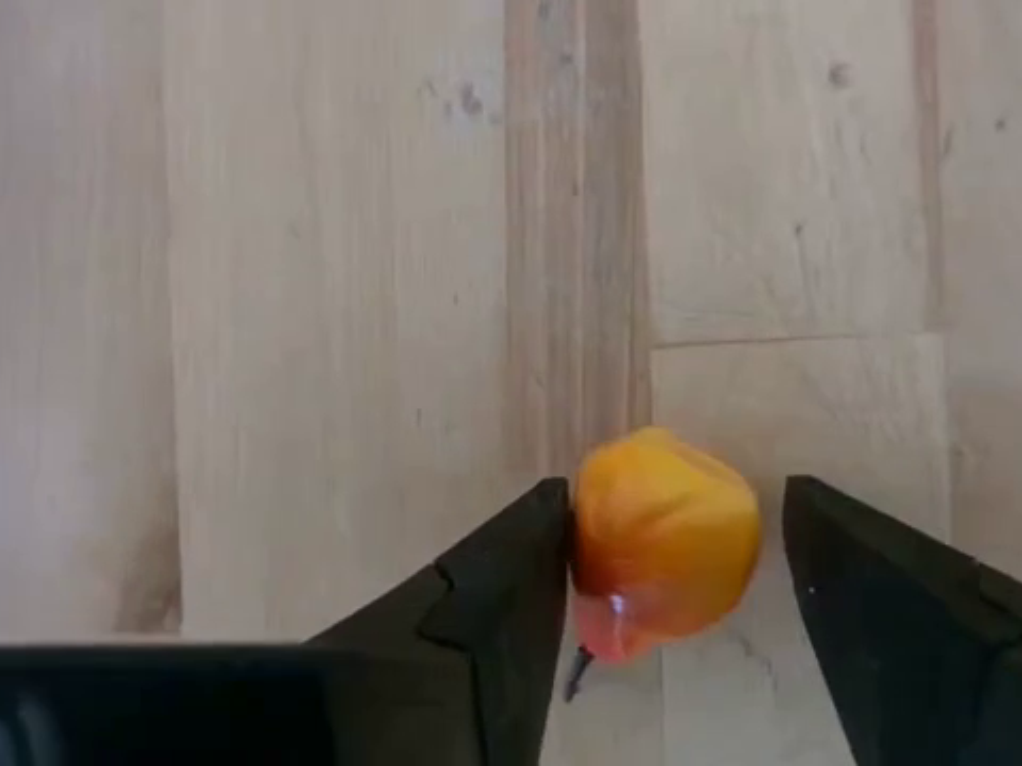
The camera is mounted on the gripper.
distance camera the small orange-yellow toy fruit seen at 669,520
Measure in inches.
3.7
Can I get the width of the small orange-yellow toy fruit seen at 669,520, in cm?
2.6
